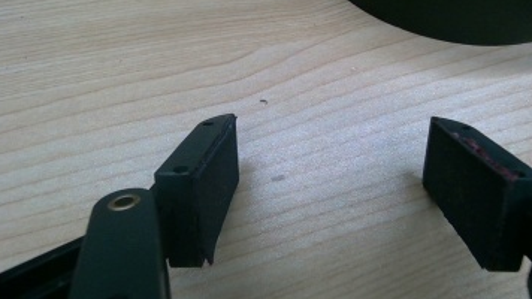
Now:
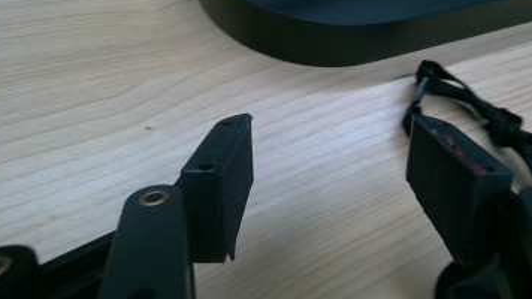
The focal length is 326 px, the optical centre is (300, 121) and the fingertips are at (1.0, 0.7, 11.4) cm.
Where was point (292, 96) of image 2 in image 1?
[432, 77]
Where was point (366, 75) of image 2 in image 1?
[527, 57]
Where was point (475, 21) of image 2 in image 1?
out of view
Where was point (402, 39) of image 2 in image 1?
out of view
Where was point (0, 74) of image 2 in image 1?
[115, 33]
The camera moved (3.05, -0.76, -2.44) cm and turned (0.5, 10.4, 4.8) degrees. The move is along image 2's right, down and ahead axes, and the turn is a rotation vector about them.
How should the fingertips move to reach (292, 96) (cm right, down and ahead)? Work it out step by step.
Same point in image 1: (432, 77)
Lens distortion: small
With the camera's turn undone = (432, 77) rotated by (-0.5, -10.4, -4.8) degrees = (363, 74)
Shift in x = 363 - 292 = 71 px
Pixels from centre = 363 - 300 = 63 px
Depth = (focal length * move right - pixels from centre * move ahead) / shift = (326 * 3.05 - 63 * (-2.44)) / 71 = (994.3 - (-153.72)) / 71 = 1148.02 / 71 = 16.2 cm
Right of the camera = (x - centre x) * depth / focal length = (292 - 300) * 16.2 / 326 = -0.4 cm
Down from the camera = (y - centre y) * depth / focal length = (96 - 121) * 16.2 / 326 = -1.2 cm
Offset = (right, down, depth) - fingertips = (-0.4, -1.2, 16.2) - (1.0, 0.7, 11.4) = (-1.4, -1.9, 4.8) cm
If I closed now, would that point be between the fingertips? no
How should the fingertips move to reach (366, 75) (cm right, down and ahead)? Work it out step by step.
Same point in image 1: (527, 57)
Lens distortion: small
With the camera's turn undone = (527, 57) rotated by (-0.5, -10.4, -4.8) degrees = (443, 51)
Shift in x = 443 - 366 = 77 px
Pixels from centre = 443 - 300 = 143 px
Depth = (focal length * move right - pixels from centre * move ahead) / shift = (326 * 3.05 - 143 * (-2.44)) / 77 = (994.3 - (-348.92)) / 77 = 1343.22 / 77 = 17.4 cm
Right of the camera = (x - centre x) * depth / focal length = (366 - 300) * 17.4 / 326 = 3.5 cm
Down from the camera = (y - centre y) * depth / focal length = (75 - 121) * 17.4 / 326 = -2.5 cm
Offset = (right, down, depth) - fingertips = (3.5, -2.5, 17.4) - (1.0, 0.7, 11.4) = (2.5, -3.2, 6.0) cm
If I closed now, would that point be between the fingertips? no
